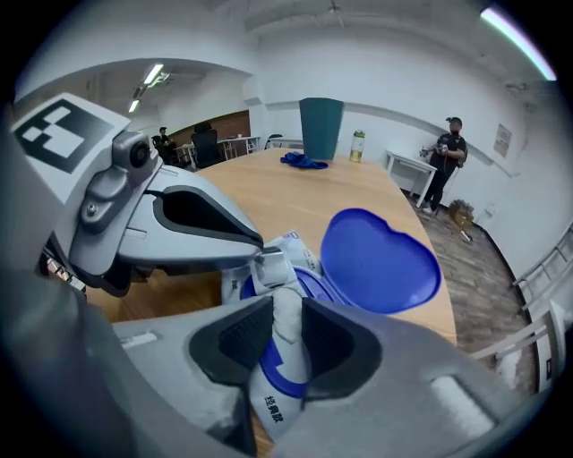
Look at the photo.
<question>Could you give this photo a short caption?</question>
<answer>Robot grippers working at a wooden table</answer>
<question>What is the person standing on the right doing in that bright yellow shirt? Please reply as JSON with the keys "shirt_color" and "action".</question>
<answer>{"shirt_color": "black, not yellow", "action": "standing near a small white table with hands held in front of the body"}</answer>
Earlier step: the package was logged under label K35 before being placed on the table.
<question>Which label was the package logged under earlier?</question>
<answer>The package was logged under label K35.</answer>
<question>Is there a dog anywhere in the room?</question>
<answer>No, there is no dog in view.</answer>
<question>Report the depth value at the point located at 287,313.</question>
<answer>104 millimetres</answer>
